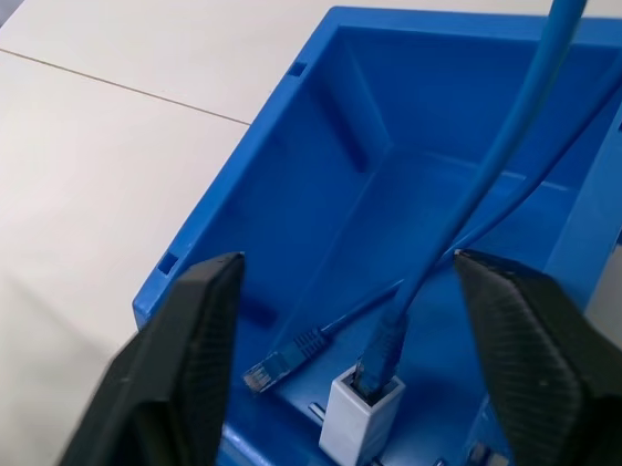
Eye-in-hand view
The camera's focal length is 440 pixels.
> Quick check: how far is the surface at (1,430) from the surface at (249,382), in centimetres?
Approx. 19.5 cm.
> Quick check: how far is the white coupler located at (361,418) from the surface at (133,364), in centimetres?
Approx. 9.6 cm.
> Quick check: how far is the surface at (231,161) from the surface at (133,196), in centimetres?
Approx. 17.6 cm.
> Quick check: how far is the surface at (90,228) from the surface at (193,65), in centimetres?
Approx. 15.4 cm.
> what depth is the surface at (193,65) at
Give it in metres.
Approx. 0.356 m.
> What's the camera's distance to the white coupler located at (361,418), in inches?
Approx. 5.5 in.
